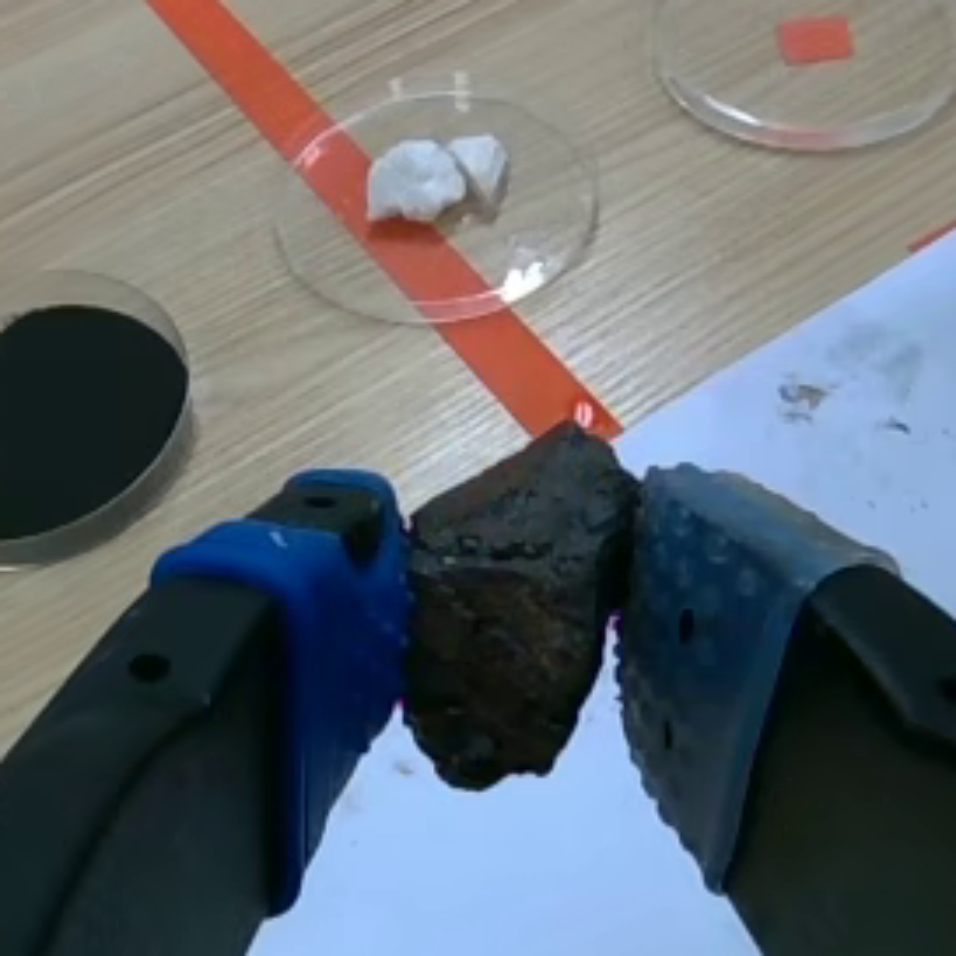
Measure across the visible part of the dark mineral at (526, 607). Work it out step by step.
True size ≈ 2.1 cm
Edges: (414, 603), (614, 611)
Apparent size = √((614 − 414)² + (611 − 603)²) = 200 px
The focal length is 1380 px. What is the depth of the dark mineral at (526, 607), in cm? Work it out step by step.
Distance from the camera = focal length × true size / apparent size = 1380 × 2.1 / 200 = 14.5 cm
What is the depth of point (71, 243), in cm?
40.0
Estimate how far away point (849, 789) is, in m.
0.106
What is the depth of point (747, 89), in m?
0.402
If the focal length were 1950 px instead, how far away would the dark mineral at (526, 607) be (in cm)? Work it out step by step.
Distance from the camera = focal length × true size / apparent size = 1950 × 2.1 / 200 = 20.5 cm
